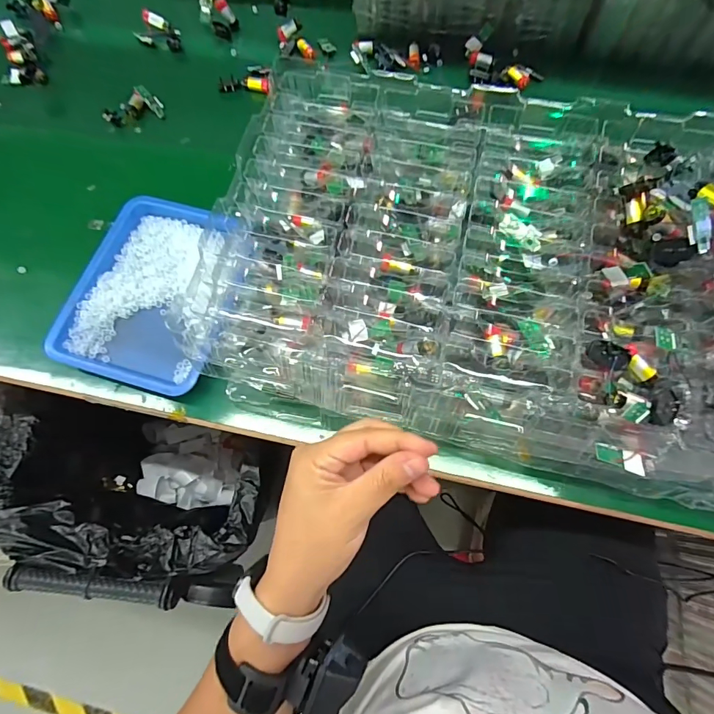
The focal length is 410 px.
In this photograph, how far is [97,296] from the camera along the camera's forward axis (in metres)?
0.474

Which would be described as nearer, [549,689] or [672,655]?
[549,689]

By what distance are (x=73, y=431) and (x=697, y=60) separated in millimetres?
1093

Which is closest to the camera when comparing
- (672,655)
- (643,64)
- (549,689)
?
(549,689)

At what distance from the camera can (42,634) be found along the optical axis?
1.325m

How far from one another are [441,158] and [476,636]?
0.481 m

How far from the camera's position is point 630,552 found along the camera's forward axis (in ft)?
1.683

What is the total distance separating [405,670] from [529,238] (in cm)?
41.7

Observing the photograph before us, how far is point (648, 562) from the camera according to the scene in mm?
509

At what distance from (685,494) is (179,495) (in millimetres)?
872

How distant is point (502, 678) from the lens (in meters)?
0.347

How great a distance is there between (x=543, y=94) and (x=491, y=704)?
70.7 centimetres

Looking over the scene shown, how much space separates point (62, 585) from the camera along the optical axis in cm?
55.9

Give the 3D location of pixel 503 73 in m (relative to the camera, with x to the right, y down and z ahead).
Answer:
(0.201, -0.385, 0.567)

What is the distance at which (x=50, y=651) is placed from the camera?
4.361 ft

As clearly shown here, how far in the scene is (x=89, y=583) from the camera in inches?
21.77

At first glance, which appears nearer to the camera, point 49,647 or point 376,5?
point 376,5

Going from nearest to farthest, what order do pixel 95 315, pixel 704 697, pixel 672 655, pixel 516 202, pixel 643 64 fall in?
pixel 516 202
pixel 95 315
pixel 643 64
pixel 704 697
pixel 672 655

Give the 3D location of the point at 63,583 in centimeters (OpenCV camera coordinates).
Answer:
(-39.6, 30.6, 56.4)

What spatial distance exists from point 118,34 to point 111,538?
0.755 metres

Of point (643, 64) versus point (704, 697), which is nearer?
point (643, 64)

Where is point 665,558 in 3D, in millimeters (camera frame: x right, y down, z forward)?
(590, 384, 771)

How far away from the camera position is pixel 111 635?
4.727 feet
